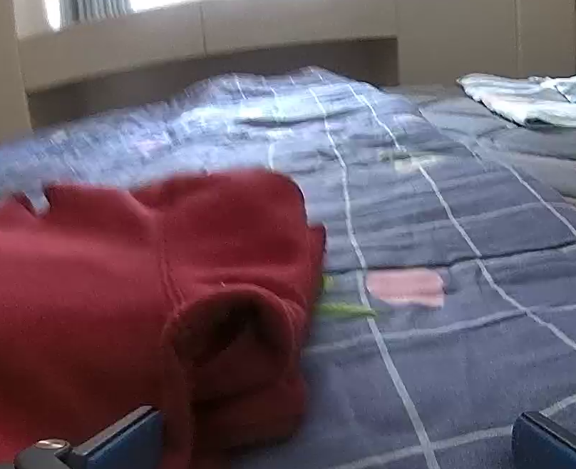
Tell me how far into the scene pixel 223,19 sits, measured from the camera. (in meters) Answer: 1.759 m
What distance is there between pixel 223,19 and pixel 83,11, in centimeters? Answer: 77.0 cm
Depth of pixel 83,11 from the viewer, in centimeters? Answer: 206.6 cm
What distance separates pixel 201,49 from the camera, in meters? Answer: 1.792 m
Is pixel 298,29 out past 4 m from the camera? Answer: no
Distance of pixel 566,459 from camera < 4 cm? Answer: no
